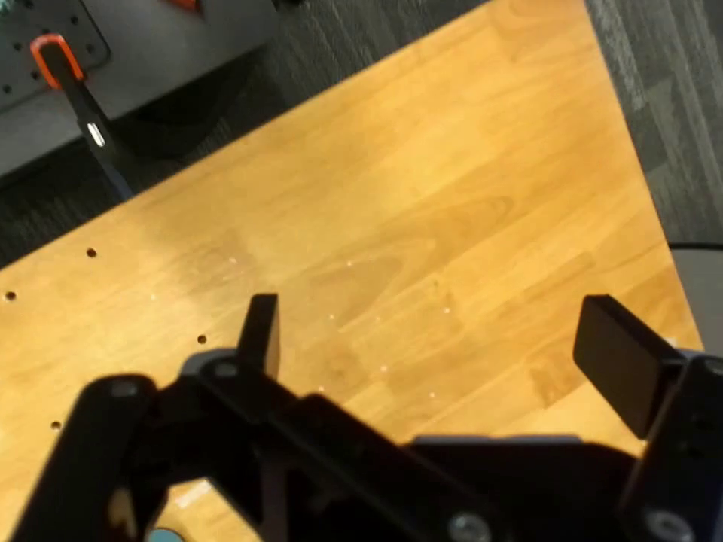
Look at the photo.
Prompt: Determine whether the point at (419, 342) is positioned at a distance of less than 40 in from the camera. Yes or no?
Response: yes

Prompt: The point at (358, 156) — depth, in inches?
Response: 22.1

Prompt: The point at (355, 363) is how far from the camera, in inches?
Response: 23.6

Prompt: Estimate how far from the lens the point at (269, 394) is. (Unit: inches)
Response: 4.0

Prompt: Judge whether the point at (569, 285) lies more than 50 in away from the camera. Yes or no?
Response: no

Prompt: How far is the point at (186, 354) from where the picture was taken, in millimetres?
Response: 545

